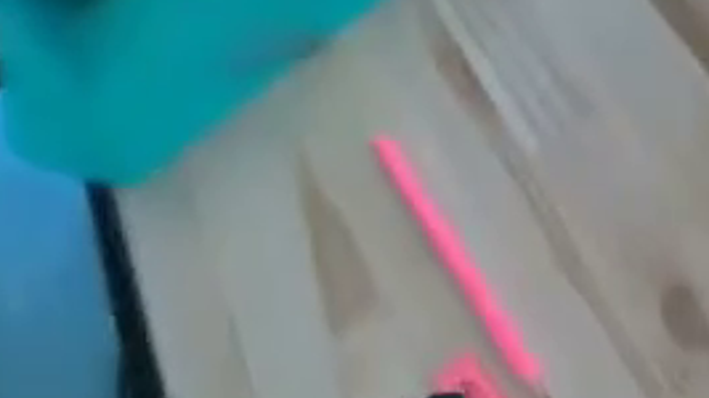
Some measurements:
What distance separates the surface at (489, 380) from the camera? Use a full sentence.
The estimated depth of the surface at (489, 380) from the camera is 361 mm.
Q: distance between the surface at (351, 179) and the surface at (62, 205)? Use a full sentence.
The real-world distance between the surface at (351, 179) and the surface at (62, 205) is approximately 227 mm.
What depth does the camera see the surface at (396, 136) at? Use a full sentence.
The range from the camera to the surface at (396, 136) is 450 mm.
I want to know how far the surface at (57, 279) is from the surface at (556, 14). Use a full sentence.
The direct distance between the surface at (57, 279) and the surface at (556, 14) works out to 341 mm.
